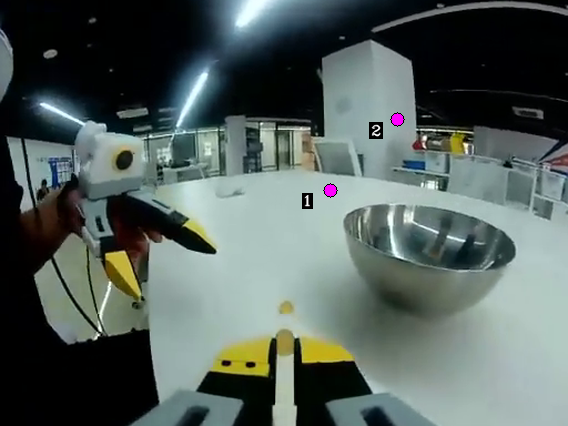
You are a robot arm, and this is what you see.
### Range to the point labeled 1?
964mm

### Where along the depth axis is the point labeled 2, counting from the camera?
2870mm

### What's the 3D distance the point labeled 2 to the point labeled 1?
2687mm

